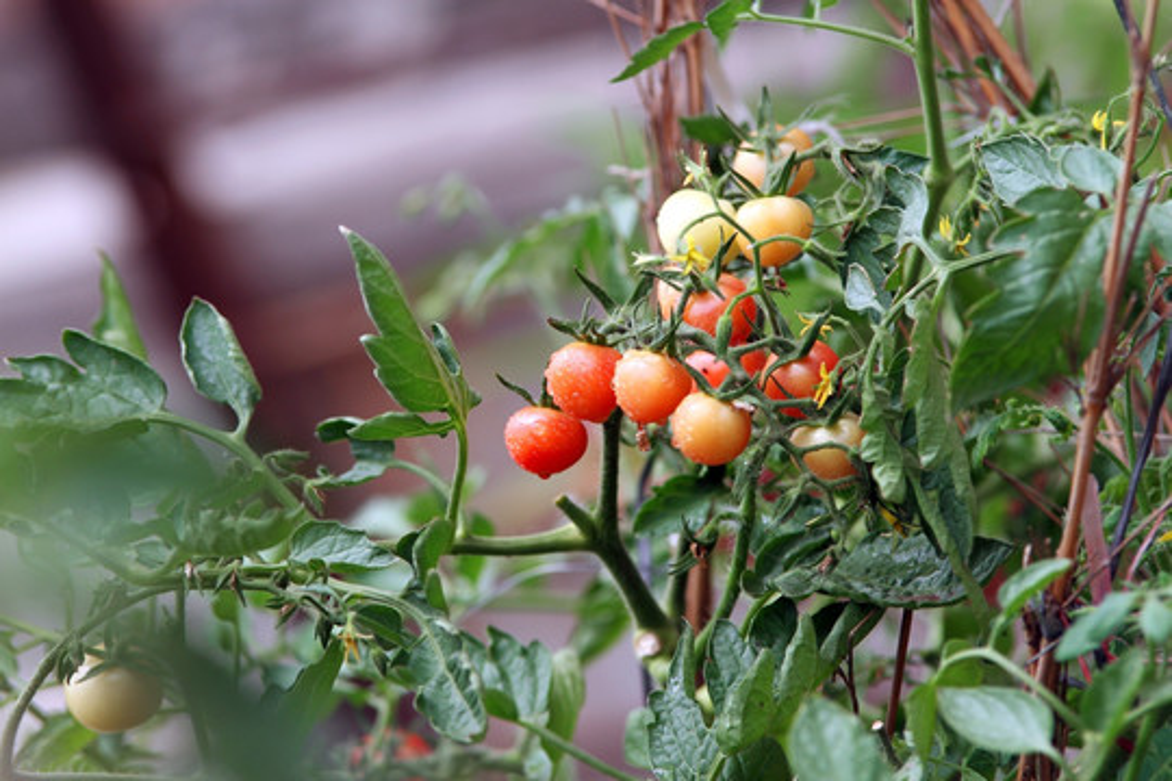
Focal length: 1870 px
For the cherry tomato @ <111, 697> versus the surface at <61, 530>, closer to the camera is the surface at <61, 530>.
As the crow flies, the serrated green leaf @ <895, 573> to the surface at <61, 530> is 0.221 m.
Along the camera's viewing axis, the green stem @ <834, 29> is 0.548 m out.
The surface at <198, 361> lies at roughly 0.557 m from the camera.
